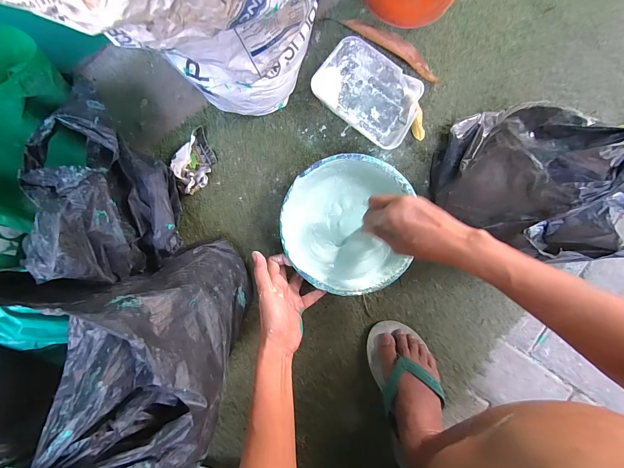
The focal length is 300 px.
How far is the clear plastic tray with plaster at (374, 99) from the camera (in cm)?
48.4
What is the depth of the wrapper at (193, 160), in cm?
45.9
